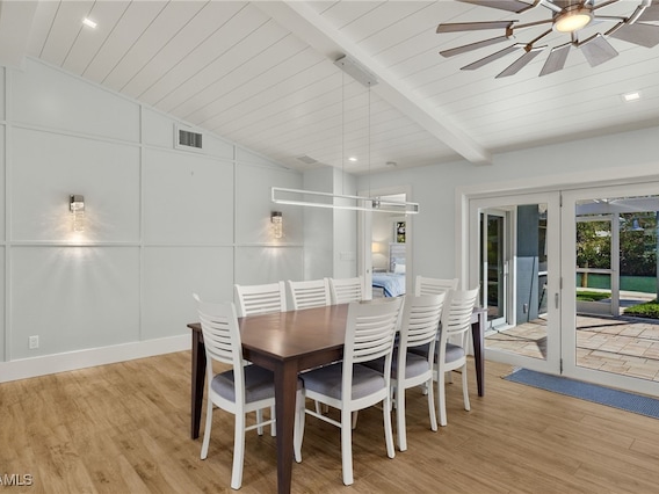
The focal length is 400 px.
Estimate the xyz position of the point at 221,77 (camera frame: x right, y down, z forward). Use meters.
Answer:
(-1.06, -1.66, 3.90)

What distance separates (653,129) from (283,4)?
3.32 meters

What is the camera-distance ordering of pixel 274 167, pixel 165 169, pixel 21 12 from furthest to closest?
pixel 274 167 > pixel 165 169 > pixel 21 12

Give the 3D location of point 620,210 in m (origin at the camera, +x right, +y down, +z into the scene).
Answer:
(2.80, -0.35, 3.90)

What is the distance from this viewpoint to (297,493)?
223 cm

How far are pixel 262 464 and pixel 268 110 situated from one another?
346cm

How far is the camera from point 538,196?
14.4 feet

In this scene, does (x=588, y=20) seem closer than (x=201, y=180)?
Yes

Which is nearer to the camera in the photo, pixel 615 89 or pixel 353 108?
pixel 615 89

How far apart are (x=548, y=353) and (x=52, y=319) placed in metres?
5.27

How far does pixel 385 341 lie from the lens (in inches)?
99.5

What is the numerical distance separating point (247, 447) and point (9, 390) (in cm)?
258

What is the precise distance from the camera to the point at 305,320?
311cm

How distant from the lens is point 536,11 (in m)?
2.41

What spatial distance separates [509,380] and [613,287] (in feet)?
4.48

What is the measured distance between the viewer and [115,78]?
4.25 metres

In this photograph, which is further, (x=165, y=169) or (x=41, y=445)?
(x=165, y=169)

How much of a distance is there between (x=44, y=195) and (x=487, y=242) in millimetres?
4986

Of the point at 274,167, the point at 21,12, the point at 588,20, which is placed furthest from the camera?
the point at 274,167

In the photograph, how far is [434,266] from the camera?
524 cm

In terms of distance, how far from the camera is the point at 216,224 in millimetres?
5404

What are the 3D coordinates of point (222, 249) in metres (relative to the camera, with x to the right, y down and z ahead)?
(-1.48, 0.04, 5.48)

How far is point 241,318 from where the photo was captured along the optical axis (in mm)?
3154
